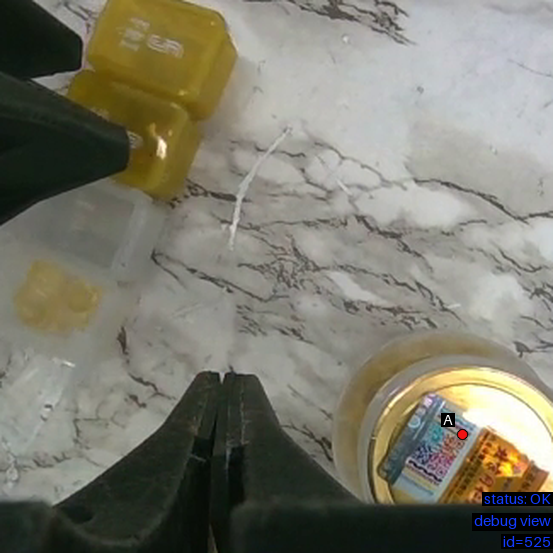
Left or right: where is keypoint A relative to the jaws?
right

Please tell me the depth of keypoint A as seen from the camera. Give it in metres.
0.117 m

